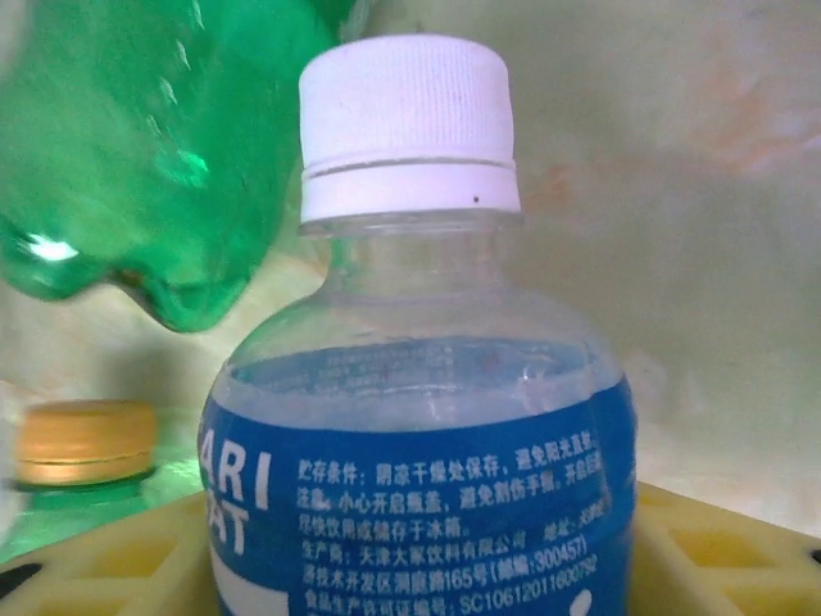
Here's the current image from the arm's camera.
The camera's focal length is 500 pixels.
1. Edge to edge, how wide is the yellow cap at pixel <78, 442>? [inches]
0.8 in.
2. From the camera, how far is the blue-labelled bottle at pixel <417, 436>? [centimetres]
4.8 cm.
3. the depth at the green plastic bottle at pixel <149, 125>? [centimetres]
8.8 cm.
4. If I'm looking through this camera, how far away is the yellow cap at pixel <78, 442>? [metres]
0.115 m.
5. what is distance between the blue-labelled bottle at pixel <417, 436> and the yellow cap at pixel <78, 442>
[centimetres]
10.5 cm.
